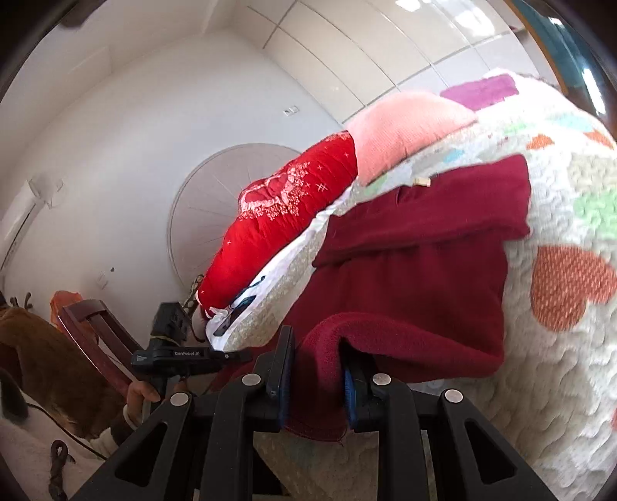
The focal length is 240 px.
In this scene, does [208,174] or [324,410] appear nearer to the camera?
[324,410]

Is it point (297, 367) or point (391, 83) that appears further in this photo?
point (391, 83)

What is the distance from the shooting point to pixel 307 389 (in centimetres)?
9.4

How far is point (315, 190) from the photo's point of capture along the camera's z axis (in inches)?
30.48

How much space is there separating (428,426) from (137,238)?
5.688 ft

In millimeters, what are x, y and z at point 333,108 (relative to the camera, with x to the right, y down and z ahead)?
(249, -1763, 2096)

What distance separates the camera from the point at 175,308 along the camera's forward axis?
0.33 meters

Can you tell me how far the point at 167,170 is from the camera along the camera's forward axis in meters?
1.37

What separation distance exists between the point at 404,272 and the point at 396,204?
0.692 ft

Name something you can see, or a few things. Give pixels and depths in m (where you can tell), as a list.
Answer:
- dark wooden chair [86,334]
- white wall [127,162]: 1.192 m
- round pale panel [201,216]: 1.504 m
- panelled white ceiling [347,50]

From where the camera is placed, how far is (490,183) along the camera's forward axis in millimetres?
224

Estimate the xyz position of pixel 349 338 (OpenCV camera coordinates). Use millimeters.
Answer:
(15, 26, 91)

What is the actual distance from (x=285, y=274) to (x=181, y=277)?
118.1 centimetres

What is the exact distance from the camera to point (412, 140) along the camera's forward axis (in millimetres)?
534

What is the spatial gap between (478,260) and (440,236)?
62 millimetres

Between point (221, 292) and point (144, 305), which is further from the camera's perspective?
point (144, 305)

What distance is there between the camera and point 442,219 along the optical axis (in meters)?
0.26

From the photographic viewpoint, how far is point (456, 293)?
186 mm
